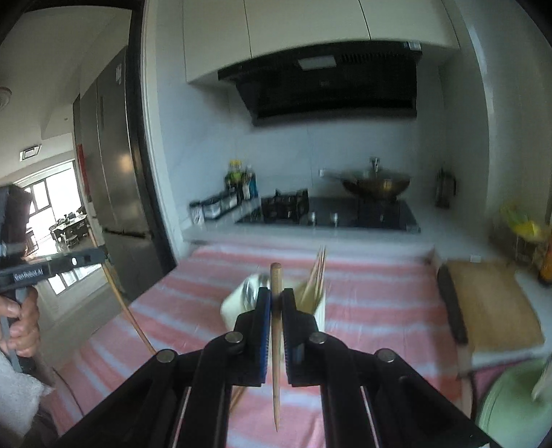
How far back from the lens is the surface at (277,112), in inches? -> The surface at (277,112) sits about 42.7 in away.
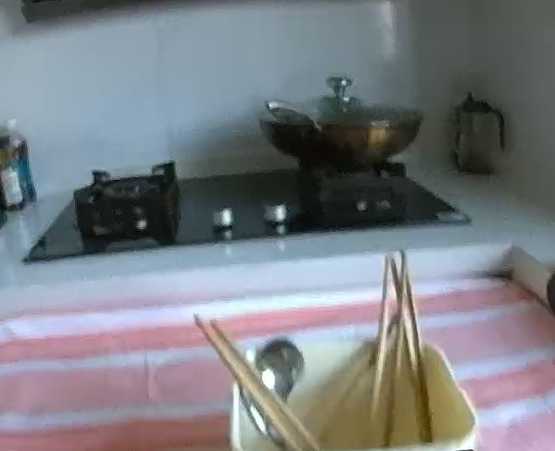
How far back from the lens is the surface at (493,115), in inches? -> The surface at (493,115) sits about 45.0 in away.
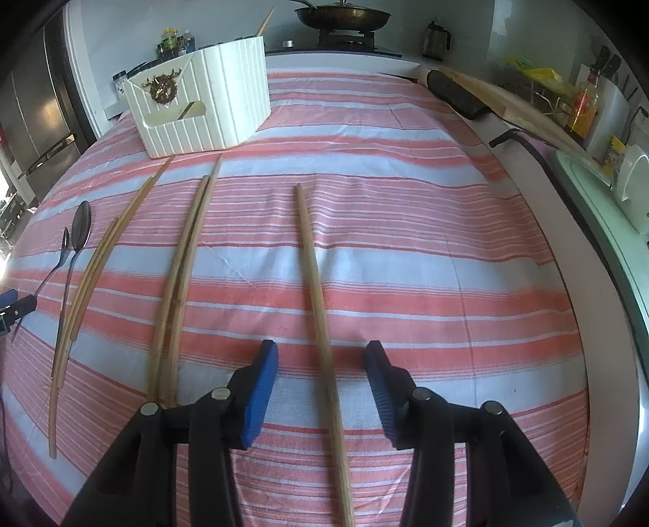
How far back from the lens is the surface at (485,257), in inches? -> The surface at (485,257) sits about 6.0 in away.
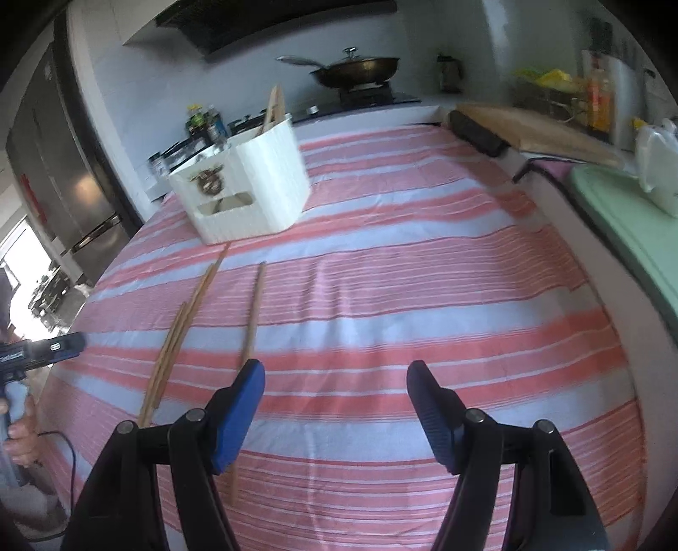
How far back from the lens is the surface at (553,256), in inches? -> The surface at (553,256) sits about 6.8 in away.
